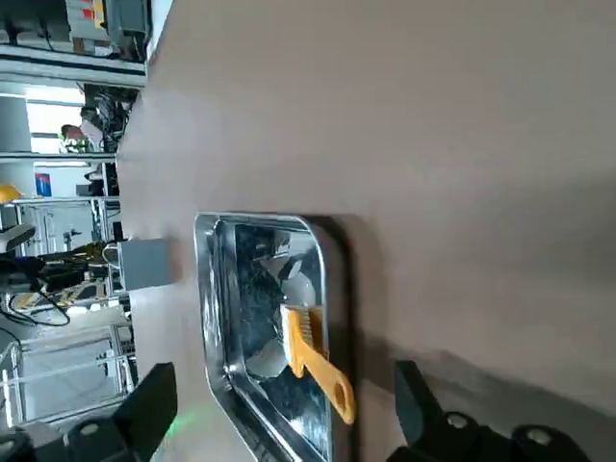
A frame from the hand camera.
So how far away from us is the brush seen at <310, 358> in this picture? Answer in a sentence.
Judging by eye, the brush seen at <310, 358> is 21.2 centimetres from the camera.
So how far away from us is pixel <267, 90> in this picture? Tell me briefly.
Judging by eye, pixel <267, 90> is 28.3 centimetres from the camera.
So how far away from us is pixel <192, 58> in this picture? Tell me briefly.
Judging by eye, pixel <192, 58> is 45.8 centimetres from the camera.
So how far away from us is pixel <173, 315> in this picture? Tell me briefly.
Judging by eye, pixel <173, 315> is 74.5 centimetres from the camera.
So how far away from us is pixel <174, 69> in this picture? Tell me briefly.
Judging by eye, pixel <174, 69> is 54.8 centimetres from the camera.
